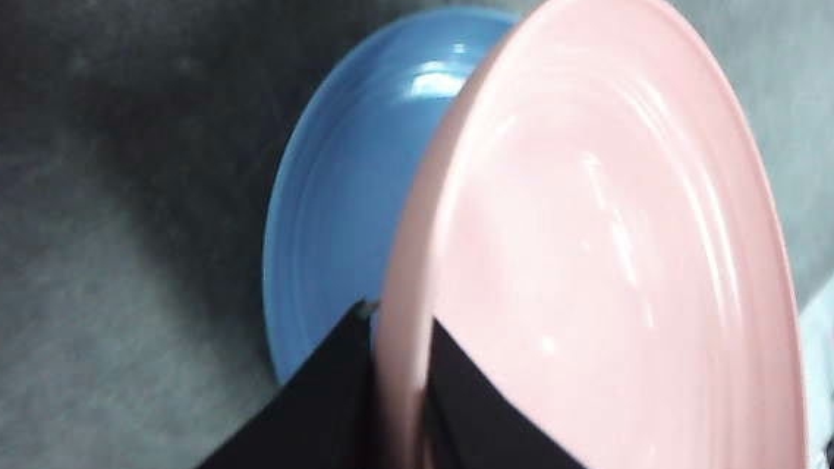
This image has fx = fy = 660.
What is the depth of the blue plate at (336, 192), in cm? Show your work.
Real size ≈ 13.2 cm
Edges: (268, 349), (438, 9)
Apparent size = √((438 − 268)² + (349 − 9)²) = 380 px
Depth = focal length × real size ÷ apparent size = 660 × 13.2 ÷ 380 = 22.9 cm
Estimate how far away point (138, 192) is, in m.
0.217
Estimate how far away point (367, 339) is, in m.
0.105
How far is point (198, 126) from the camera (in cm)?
23.0
